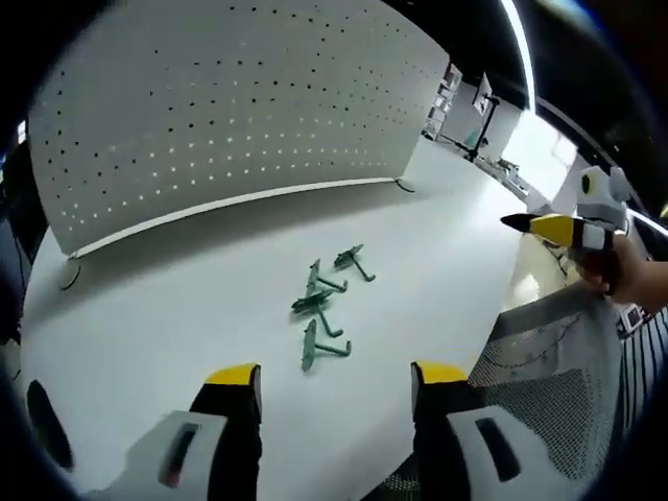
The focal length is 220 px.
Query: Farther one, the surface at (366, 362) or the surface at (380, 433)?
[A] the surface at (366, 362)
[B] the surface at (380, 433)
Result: [A]
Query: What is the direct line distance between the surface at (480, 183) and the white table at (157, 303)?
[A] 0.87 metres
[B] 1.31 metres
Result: [B]
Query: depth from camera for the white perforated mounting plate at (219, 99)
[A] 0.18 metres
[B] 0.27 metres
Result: [A]
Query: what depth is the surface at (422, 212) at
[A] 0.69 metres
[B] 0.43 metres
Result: [B]
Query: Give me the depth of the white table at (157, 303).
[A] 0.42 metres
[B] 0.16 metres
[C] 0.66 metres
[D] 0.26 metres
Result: [B]
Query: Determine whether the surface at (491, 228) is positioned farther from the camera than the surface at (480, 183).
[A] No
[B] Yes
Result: [A]
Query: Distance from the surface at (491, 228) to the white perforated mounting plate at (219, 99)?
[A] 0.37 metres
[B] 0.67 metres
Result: [B]
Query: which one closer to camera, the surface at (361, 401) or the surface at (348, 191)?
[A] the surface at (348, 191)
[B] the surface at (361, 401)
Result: [B]
